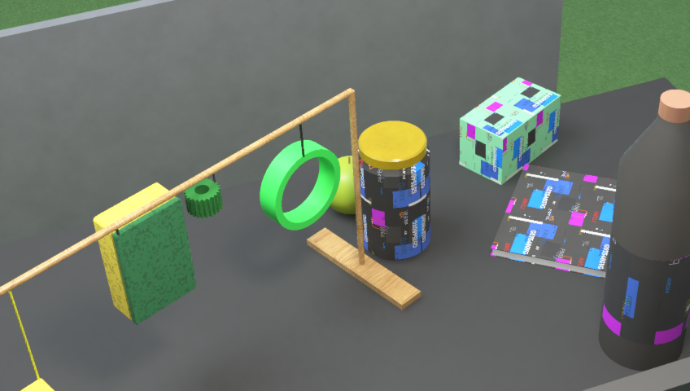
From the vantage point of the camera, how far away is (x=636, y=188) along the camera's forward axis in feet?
3.449

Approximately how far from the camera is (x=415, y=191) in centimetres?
127.5

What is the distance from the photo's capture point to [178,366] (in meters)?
1.225

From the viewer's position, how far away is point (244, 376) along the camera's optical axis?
3.966 ft

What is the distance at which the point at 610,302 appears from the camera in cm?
116.1

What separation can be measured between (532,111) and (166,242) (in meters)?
0.556

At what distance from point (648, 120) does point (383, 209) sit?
1.478 ft

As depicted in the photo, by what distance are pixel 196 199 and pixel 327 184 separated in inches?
7.80

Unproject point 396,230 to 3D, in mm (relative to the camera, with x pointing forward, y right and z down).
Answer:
(1301, 59, 39)

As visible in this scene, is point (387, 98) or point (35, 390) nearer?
point (35, 390)

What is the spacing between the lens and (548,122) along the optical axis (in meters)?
1.457

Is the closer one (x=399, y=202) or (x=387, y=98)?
(x=399, y=202)

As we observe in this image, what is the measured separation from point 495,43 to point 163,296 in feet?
3.111

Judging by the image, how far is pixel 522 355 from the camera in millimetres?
1210

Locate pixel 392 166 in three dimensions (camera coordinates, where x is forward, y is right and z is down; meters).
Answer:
(1.248, 0.052, -0.032)

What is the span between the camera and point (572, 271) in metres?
1.304

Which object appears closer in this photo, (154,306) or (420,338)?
(154,306)
